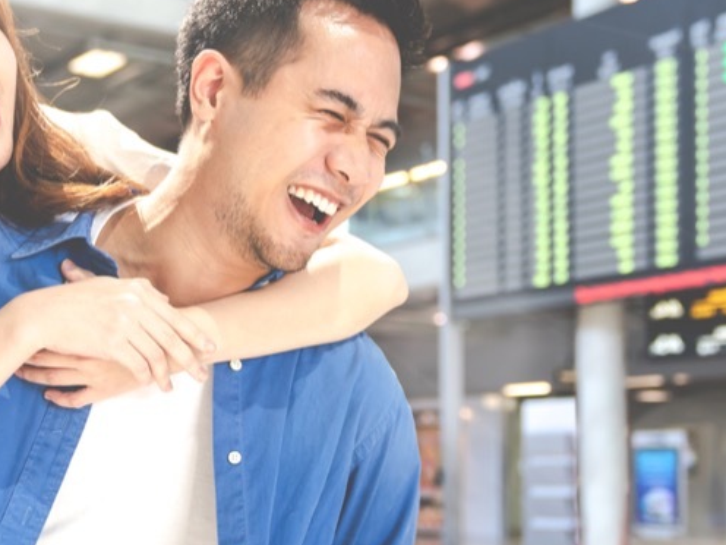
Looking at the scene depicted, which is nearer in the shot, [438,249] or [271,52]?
[271,52]

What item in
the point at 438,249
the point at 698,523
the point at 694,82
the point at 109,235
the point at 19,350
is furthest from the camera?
the point at 698,523

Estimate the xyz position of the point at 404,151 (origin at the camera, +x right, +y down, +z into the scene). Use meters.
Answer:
(0.26, -0.76, 9.09)

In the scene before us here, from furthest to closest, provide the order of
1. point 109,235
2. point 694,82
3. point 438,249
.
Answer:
point 438,249, point 694,82, point 109,235

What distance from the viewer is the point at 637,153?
8879mm

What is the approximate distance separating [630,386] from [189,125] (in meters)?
8.50

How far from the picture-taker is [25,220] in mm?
1490

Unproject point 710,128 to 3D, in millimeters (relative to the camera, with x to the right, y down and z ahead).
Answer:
(2042, -847, 8436)

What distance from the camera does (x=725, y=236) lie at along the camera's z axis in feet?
27.1

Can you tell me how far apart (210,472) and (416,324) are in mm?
9267

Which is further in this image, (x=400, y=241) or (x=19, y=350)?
(x=400, y=241)

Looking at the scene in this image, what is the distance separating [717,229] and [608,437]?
2.20m

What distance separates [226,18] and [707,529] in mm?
11896

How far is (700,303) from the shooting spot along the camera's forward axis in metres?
8.96

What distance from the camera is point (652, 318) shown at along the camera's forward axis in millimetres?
9299

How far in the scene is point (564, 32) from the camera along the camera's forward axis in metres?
9.52

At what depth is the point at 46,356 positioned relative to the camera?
4.44 ft

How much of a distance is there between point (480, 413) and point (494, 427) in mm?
136

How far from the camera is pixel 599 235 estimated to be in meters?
9.07

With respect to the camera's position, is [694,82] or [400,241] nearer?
[694,82]

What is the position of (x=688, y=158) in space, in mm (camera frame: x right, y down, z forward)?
(1931, -673, 8522)

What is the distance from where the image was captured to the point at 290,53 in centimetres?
142

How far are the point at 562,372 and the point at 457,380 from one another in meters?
0.87
